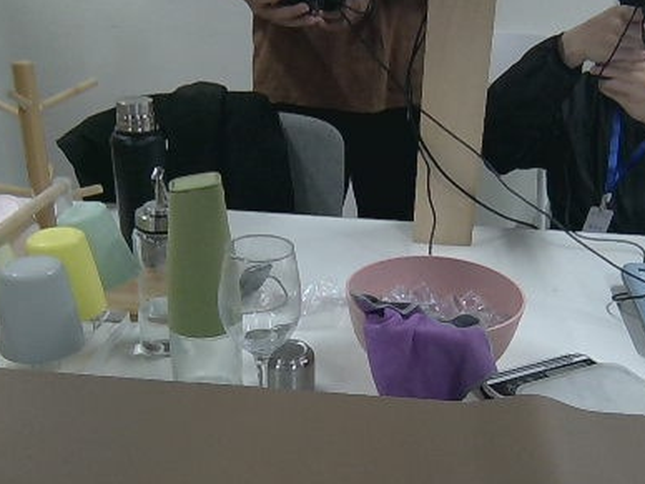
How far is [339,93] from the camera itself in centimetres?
157.7

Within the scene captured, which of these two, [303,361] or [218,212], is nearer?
[218,212]

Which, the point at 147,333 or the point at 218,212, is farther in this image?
the point at 147,333

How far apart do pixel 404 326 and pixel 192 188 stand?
0.784 ft

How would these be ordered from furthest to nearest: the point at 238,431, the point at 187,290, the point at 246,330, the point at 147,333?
1. the point at 147,333
2. the point at 187,290
3. the point at 246,330
4. the point at 238,431

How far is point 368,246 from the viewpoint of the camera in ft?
3.95

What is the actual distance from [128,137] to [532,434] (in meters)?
0.70

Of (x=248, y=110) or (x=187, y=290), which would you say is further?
(x=248, y=110)

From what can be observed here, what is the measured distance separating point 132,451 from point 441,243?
29.23 inches

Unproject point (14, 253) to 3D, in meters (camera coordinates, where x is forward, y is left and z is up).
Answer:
(0.809, 0.311, -0.013)

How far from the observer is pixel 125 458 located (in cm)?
55.9

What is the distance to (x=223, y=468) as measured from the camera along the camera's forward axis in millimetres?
548

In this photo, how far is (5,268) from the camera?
72.1cm

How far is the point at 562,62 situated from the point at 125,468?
938 mm

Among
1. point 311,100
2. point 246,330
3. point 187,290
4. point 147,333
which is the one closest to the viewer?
point 246,330

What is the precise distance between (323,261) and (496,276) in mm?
328

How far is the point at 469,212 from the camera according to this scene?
1.19 meters

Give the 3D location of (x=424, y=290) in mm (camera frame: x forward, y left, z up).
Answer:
(908, -121, -57)

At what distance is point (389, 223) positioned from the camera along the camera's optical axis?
4.266 feet

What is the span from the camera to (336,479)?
0.54m

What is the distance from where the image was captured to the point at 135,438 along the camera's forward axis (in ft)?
1.91

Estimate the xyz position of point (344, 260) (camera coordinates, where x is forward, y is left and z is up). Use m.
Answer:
(1.155, -0.034, -0.027)

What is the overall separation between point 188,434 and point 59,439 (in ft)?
0.31
